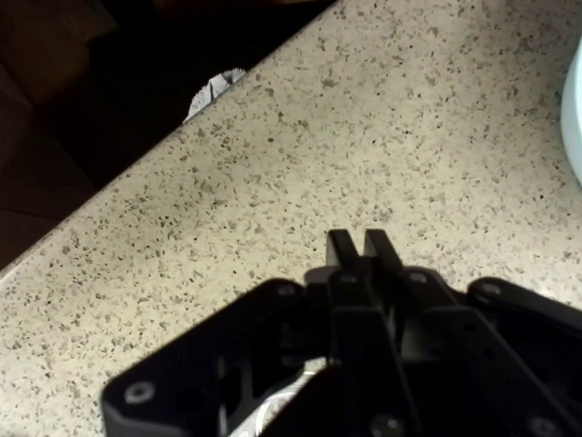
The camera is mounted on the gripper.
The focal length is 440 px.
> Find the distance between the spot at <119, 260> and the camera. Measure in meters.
Approximately 0.302 m.
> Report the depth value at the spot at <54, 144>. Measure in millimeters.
Approximately 1094 mm.
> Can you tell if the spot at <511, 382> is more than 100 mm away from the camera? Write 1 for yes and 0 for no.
0
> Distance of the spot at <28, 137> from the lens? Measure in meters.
Approximately 0.937 m.
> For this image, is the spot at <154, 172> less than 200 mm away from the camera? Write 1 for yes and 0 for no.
0
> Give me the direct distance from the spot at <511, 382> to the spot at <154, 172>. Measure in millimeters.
Approximately 272 mm.
